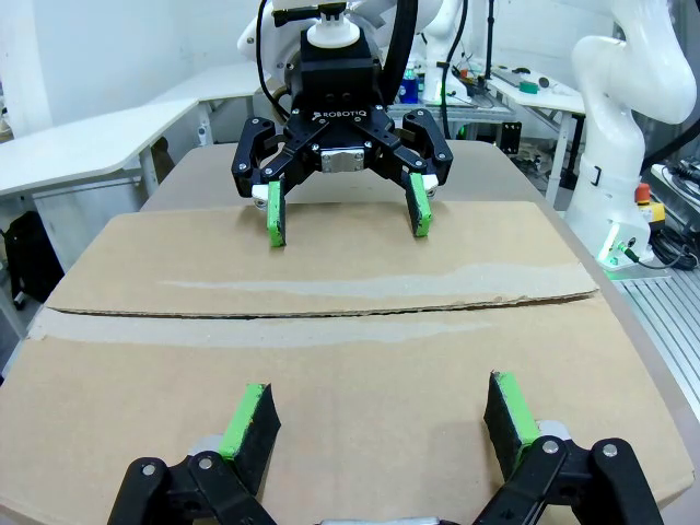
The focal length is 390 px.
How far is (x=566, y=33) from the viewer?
236.4 cm

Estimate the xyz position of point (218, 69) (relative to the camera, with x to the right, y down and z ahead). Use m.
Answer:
(-0.880, -1.340, 2.135)

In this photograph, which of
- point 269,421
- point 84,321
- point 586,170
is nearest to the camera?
point 269,421

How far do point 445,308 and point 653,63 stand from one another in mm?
483

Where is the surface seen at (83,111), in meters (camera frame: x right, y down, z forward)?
(-1.350, -0.843, 1.485)

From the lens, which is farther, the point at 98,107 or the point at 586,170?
the point at 98,107

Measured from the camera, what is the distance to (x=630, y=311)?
1.102ft

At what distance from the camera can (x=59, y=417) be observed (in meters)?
0.175

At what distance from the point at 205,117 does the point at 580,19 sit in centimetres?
288.0

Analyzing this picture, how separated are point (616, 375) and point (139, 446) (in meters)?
0.262

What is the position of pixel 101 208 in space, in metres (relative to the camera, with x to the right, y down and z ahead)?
(-1.262, -0.364, 1.638)

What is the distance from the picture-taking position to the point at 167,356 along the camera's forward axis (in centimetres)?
21.9

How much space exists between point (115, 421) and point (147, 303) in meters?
0.098

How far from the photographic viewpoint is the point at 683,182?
73.2 cm

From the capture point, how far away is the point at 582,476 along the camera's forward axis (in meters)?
0.084

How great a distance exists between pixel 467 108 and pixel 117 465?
5.255 ft

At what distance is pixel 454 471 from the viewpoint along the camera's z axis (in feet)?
0.508

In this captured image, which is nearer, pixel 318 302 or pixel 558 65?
pixel 318 302

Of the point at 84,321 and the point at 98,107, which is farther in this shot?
the point at 98,107

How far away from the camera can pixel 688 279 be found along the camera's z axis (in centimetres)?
59.5

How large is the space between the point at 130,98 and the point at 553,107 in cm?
221.2

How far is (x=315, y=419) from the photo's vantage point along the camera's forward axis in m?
0.182

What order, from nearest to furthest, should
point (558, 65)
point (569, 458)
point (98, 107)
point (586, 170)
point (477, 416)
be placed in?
1. point (569, 458)
2. point (477, 416)
3. point (586, 170)
4. point (98, 107)
5. point (558, 65)
